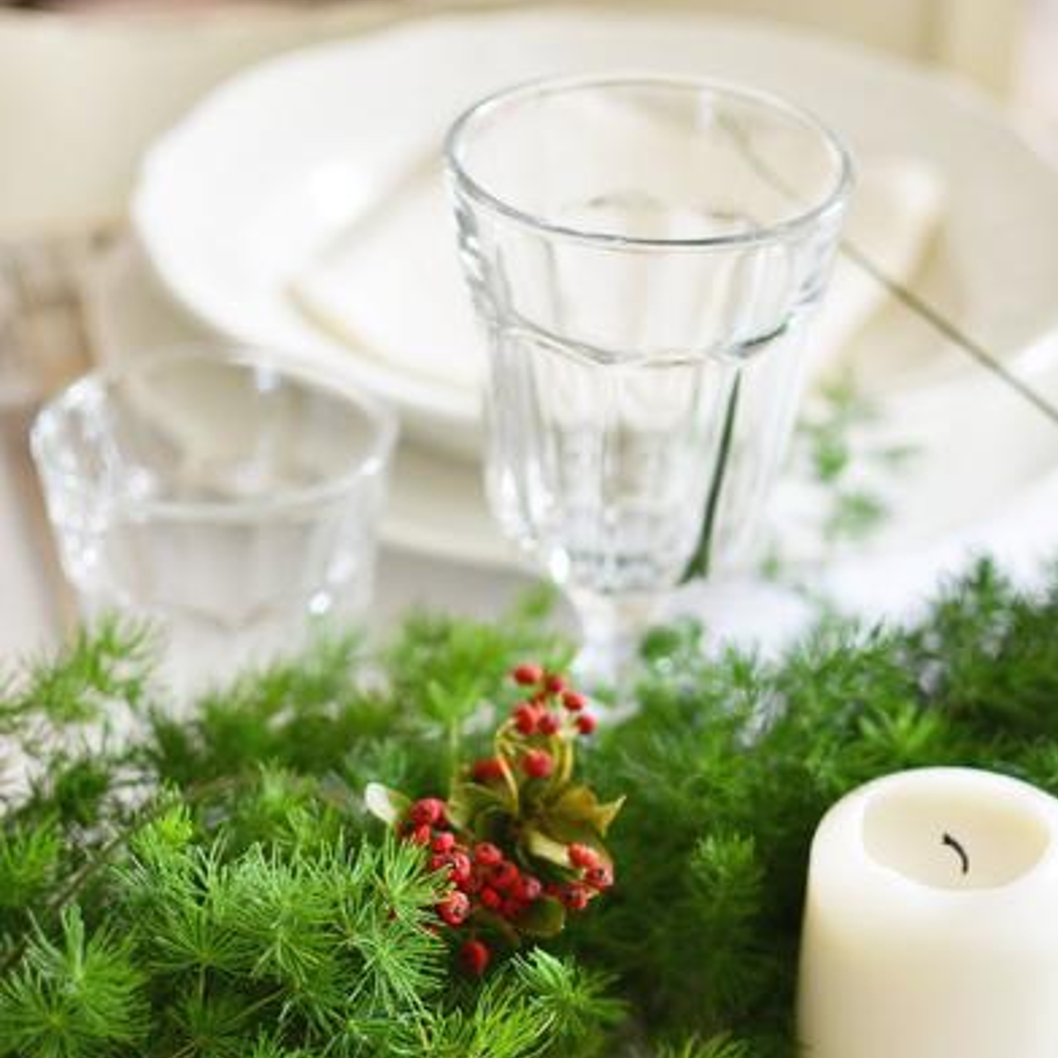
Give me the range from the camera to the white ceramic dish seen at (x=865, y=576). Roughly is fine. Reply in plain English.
85 cm.
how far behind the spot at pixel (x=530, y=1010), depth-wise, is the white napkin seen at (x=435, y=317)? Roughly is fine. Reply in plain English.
By about 22 cm.
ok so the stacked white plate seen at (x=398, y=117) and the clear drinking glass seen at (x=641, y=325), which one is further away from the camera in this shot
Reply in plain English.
The stacked white plate, I'd say.
